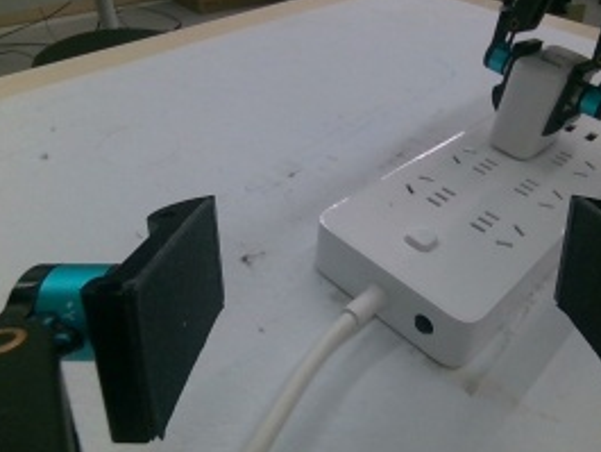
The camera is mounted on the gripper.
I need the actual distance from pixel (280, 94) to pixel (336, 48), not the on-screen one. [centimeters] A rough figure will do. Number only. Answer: 11
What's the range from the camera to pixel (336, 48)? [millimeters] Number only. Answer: 469
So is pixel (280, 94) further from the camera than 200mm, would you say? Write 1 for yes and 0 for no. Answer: 1
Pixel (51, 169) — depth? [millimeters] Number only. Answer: 305
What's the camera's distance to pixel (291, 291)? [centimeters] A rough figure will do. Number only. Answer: 23
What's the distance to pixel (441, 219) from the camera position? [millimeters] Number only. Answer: 226
